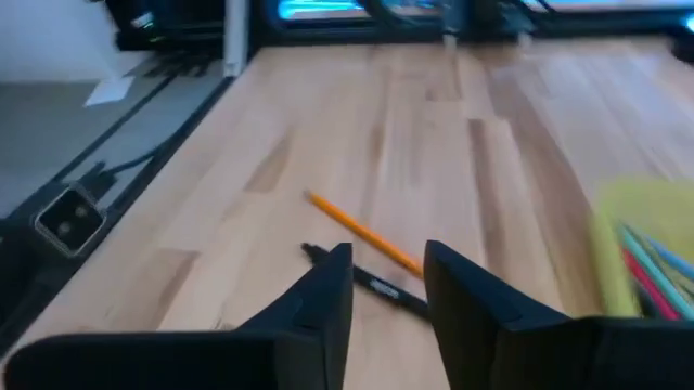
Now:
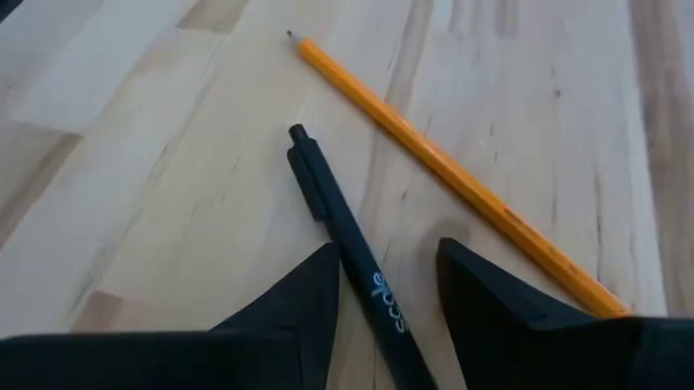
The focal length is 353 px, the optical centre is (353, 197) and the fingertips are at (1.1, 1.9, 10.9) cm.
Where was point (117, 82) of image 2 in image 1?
[215, 224]
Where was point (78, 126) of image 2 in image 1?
[198, 248]
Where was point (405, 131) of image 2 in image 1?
[370, 236]
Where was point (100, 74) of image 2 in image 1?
[205, 221]
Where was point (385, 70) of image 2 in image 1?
[357, 205]
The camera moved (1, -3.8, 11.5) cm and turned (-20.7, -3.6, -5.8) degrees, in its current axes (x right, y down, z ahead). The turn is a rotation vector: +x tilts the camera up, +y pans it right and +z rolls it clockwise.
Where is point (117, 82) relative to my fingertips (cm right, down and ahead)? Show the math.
Match in image 1: (215, 224)
Lens distortion: small
Corrected for the turn = (215, 224) rotated by (20.7, 3.6, 5.8) degrees = (239, 81)
Disparity in x = 239 - 117 = 122 px
Pixels from centre = 239 - 353 = -114 px
Depth = (focal length * move right - pixels from centre * move ahead) / disparity = (353 * 1 - (-114) * 11.5) / 122 = (353 - (-1311)) / 122 = 1664 / 122 = 13.6 cm
Right of the camera = (x - centre x) * depth / focal length = (117 - 353) * 13.6 / 353 = -9.1 cm
Down from the camera = (y - centre y) * depth / focal length = (82 - 197) * 13.6 / 353 = -4.4 cm
From the fingertips = (right, down, depth) - fingertips = (-9.1, -4.4, 13.6) - (1.1, 1.9, 10.9) = (-10.2, -6.3, 2.7) cm
Is that point where the fingertips would close? no
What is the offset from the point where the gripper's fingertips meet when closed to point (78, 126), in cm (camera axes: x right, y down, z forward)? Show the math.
Match in image 1: (198, 248)
Lens distortion: small
Corrected for the turn = (198, 248) rotated by (20.7, 3.6, 5.8) degrees = (223, 104)
Disparity in x = 223 - 78 = 145 px
Pixels from centre = 223 - 353 = -130 px
Depth = (focal length * move right - pixels from centre * move ahead) / disparity = (353 * 1 - (-130) * 11.5) / 145 = (353 - (-1495)) / 145 = 1848 / 145 = 12.7 cm
Right of the camera = (x - centre x) * depth / focal length = (78 - 353) * 12.7 / 353 = -9.9 cm
Down from the camera = (y - centre y) * depth / focal length = (126 - 197) * 12.7 / 353 = -2.6 cm
From the fingertips = (right, down, depth) - fingertips = (-9.9, -2.6, 12.7) - (1.1, 1.9, 10.9) = (-11.0, -4.5, 1.8) cm
Is that point where the fingertips would close? no
